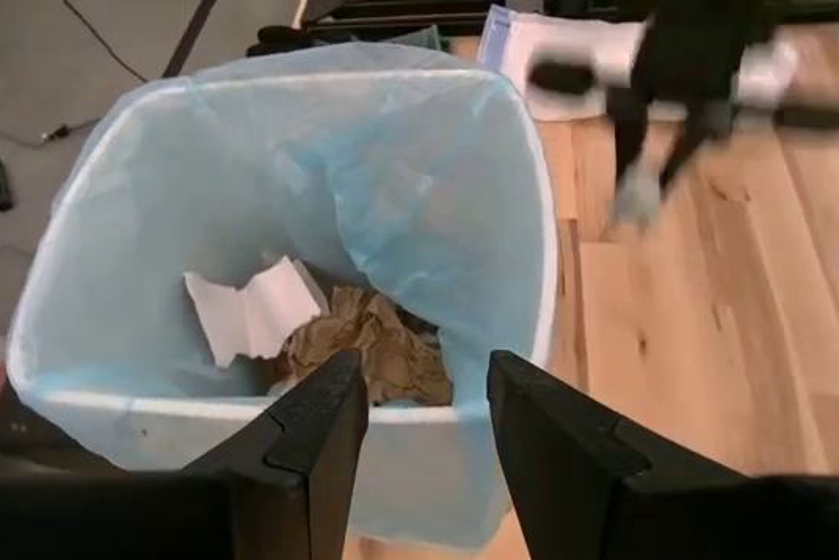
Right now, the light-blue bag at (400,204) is 0.207 m from the gripper tips.
